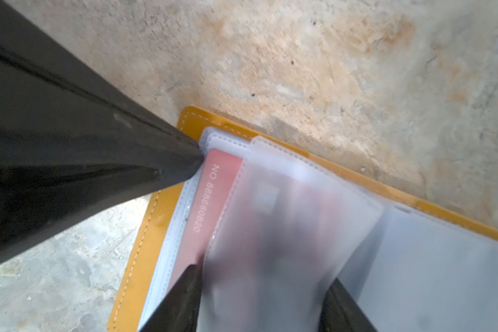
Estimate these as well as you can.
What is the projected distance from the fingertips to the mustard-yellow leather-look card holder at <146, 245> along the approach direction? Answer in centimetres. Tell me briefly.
1.7 centimetres forward.
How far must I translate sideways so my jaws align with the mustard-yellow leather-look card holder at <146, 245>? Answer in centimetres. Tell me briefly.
Around 4.8 centimetres to the left.
